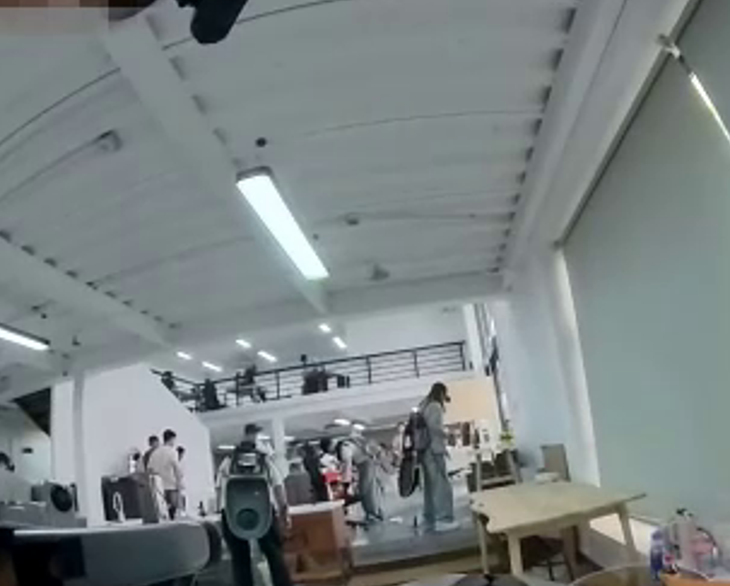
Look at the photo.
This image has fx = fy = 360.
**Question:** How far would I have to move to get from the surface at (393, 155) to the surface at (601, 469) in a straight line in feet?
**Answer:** 8.6

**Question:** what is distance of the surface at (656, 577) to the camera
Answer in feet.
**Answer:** 2.4

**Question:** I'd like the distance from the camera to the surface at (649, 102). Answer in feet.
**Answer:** 4.5

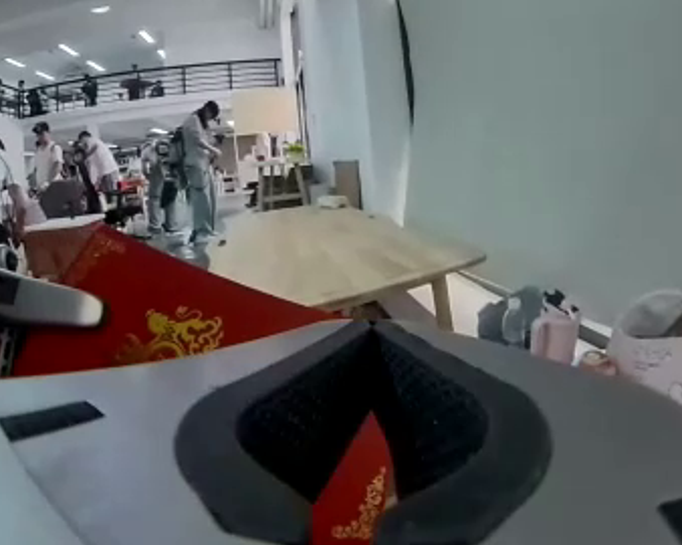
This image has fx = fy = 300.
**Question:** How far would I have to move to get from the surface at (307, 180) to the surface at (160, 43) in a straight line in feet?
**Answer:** 9.9

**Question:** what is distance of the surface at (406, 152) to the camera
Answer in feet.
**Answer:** 5.0

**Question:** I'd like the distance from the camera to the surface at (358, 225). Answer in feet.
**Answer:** 4.3

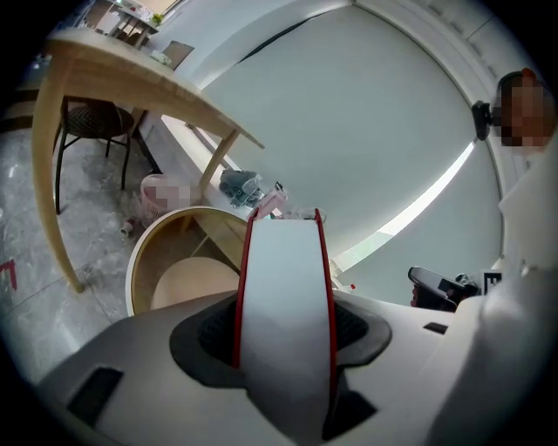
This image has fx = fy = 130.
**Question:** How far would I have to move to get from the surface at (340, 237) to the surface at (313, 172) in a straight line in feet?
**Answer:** 1.6

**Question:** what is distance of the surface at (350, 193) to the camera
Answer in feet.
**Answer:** 2.5

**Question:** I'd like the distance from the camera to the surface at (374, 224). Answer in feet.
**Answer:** 2.6

